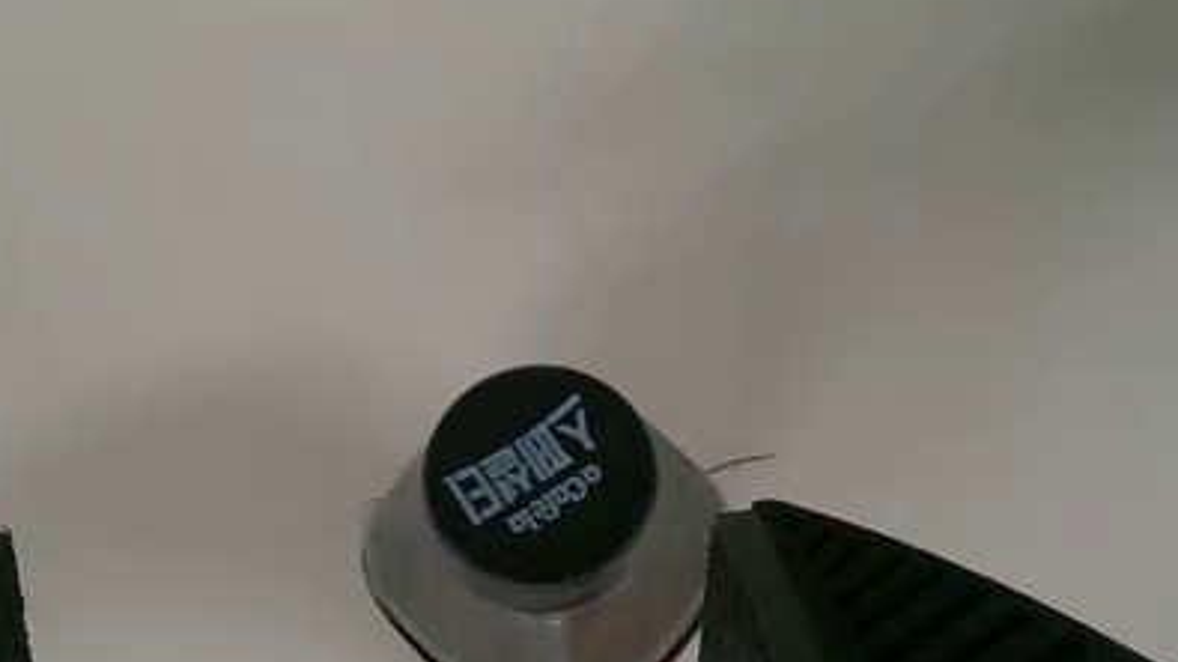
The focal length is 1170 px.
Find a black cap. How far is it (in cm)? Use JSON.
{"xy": [538, 466], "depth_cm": 19.2}
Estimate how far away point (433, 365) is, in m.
0.38
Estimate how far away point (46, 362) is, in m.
0.39
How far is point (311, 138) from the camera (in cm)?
40.8
